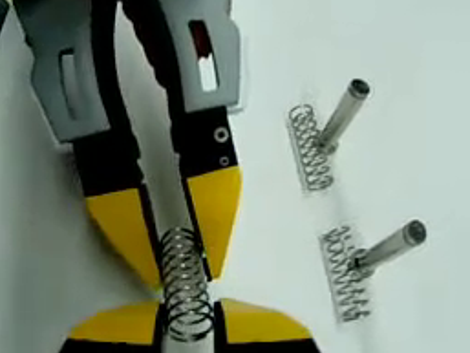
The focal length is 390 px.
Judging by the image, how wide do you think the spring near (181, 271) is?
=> 16 mm
